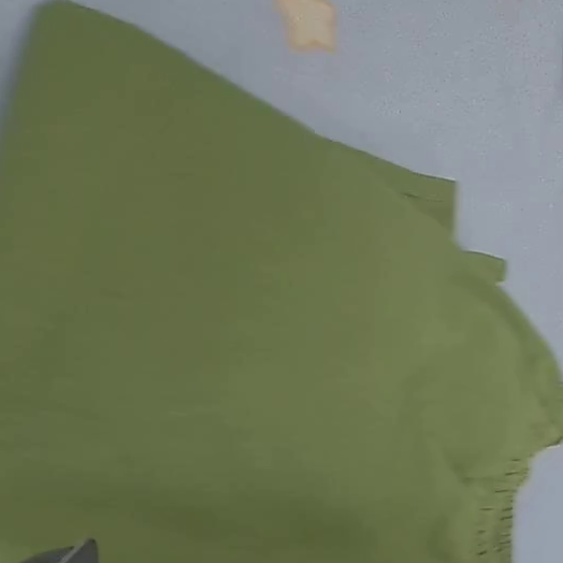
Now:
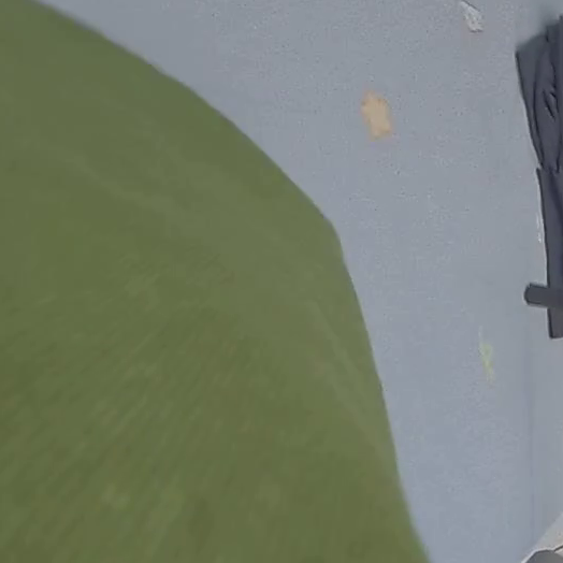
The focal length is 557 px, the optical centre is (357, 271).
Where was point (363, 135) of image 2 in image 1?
[271, 36]
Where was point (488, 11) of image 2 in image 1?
out of view
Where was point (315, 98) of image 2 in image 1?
out of view
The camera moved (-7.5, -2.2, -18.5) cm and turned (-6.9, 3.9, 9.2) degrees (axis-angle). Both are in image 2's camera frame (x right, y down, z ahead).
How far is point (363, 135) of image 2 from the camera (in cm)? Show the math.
Same point in image 1: (271, 36)
Lens distortion: too large to triangulate
Depth by eye ≈ 39.8 cm
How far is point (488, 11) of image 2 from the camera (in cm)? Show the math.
Same point in image 1: out of view, so can't triangulate
Depth by eye ≈ 59.6 cm
